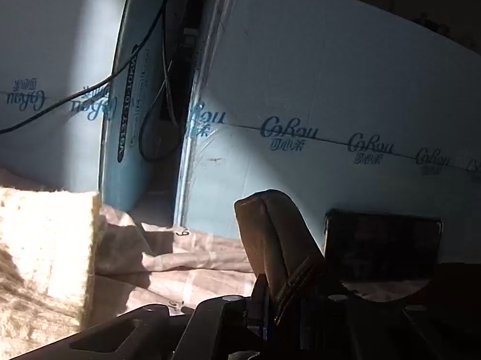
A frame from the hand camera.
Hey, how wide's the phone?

Around 7.2 cm across.

